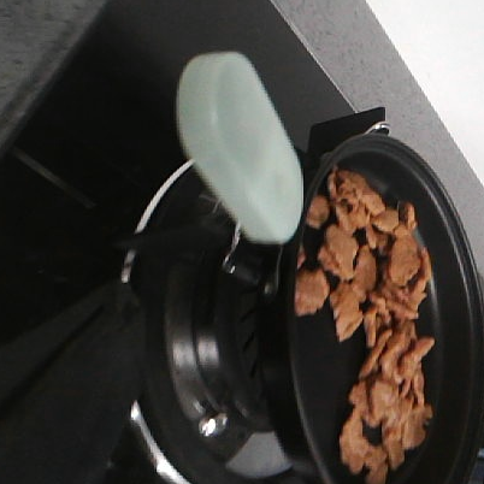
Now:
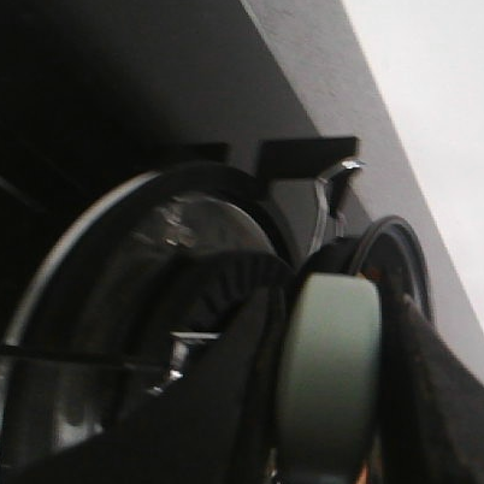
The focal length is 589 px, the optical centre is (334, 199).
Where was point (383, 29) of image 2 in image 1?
[419, 41]
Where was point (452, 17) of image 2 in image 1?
[476, 18]
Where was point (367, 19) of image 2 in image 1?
[404, 35]
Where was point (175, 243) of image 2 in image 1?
moved
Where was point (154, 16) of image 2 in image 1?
[214, 32]
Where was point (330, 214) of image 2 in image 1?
moved
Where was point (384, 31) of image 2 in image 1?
[421, 43]
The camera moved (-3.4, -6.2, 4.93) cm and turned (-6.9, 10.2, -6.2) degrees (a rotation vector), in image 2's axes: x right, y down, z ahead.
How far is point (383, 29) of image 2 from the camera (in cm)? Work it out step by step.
Match in image 1: (419, 41)
Lens distortion: small
Corrected for the turn = (419, 41) rotated by (6.9, -10.2, 6.2) degrees = (336, -31)
Shift in y = -31 - 29 = -60 px
Pixels from centre = -31 - 199 = -230 px
Depth = (focal length * move down - pixels from centre * move ahead) / shift = (589 * (-6.2) - (-230) * 4.93) / (-60) = (-3651.8 - (-1133.9)) / (-60) = -2517.9 / (-60) = 42.0 cm
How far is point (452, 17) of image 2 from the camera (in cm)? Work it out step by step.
Match in image 1: (476, 18)
Lens distortion: small
Corrected for the turn = (476, 18) rotated by (6.9, -10.2, 6.2) degrees = (395, -45)
Shift in y = -45 - 17 = -62 px
Pixels from centre = -45 - 199 = -244 px
Depth = (focal length * move down - pixels from centre * move ahead) / shift = (589 * (-6.2) - (-244) * 4.93) / (-62) = (-3651.8 - (-1202.92)) / (-62) = -2448.88 / (-62) = 39.5 cm
